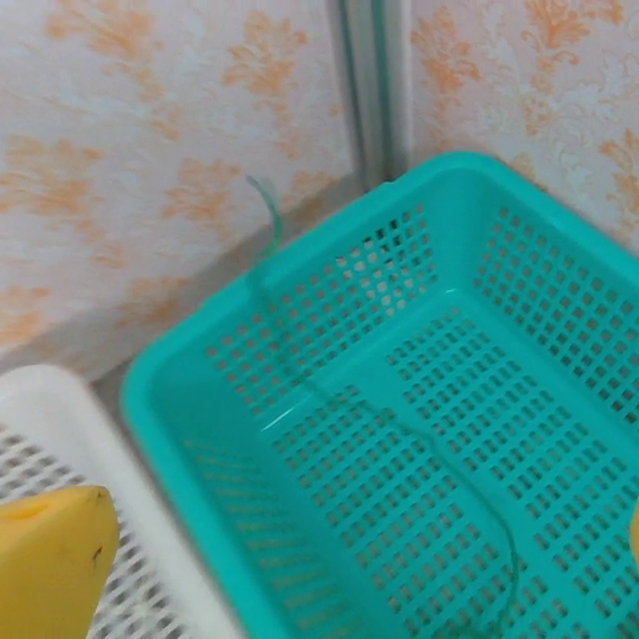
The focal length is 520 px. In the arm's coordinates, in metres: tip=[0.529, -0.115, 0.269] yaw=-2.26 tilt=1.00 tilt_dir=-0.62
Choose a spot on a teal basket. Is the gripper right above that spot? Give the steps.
Teal basket: at (193, 439)
Where the gripper would land: (419, 592)
Gap right in the picture ≈ -0.115 m
Gap up in the picture ≈ 0.069 m
Picture right, in the arm's axes = (cos(yaw), sin(yaw)) = (cos(-2.26), sin(-2.26)) = (-0.636, -0.772)
Picture up, in the arm's axes = (-sin(yaw), cos(yaw)) = (0.772, -0.636)
Move = gap right * picture right + gap up * picture up = -0.115 * (-0.636, -0.772) + 0.069 * (0.772, -0.636) = (0.126, 0.045) m
Goal = tip + move = (0.529, -0.115) + (0.126, 0.045) = (0.655, -0.070) m
Length of the move = sqrt(0.126^2 + 0.045^2) = 0.134 m
Lined up (within 0.02 m)? 0.134 >= 0.02, so no
